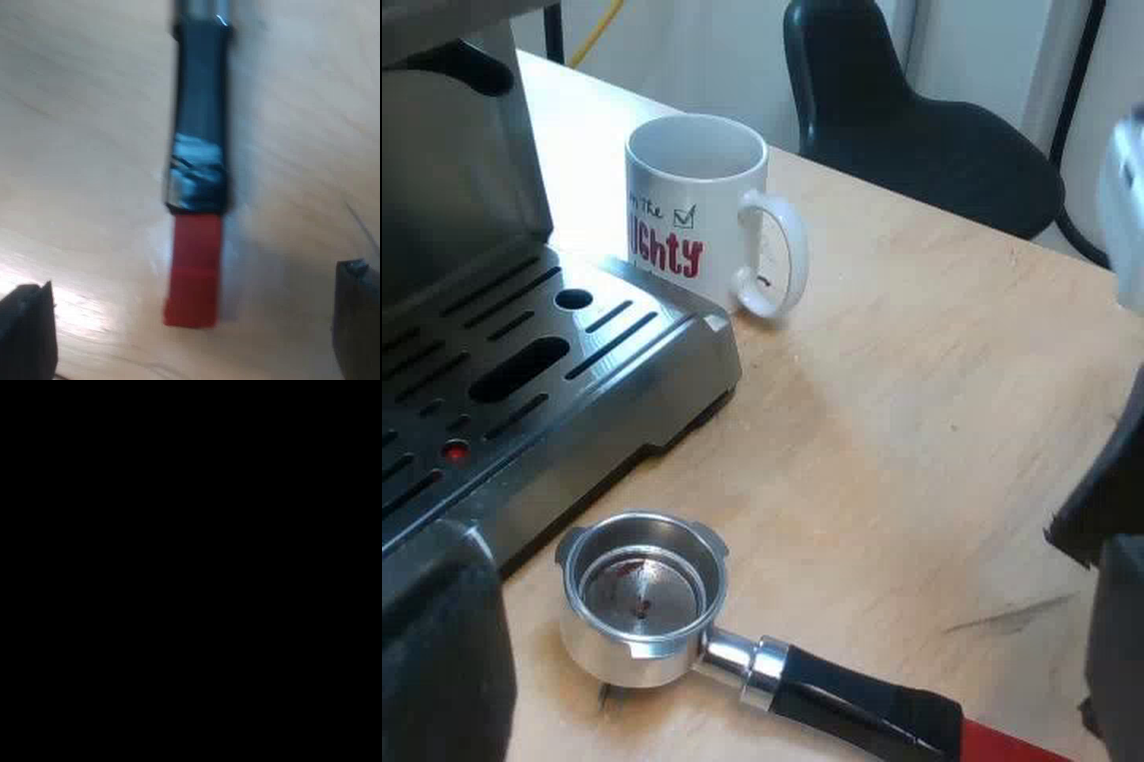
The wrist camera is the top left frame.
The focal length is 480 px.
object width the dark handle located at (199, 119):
1.9 centimetres.
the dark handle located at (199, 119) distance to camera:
18.4 centimetres.
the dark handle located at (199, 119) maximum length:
7.2 centimetres.
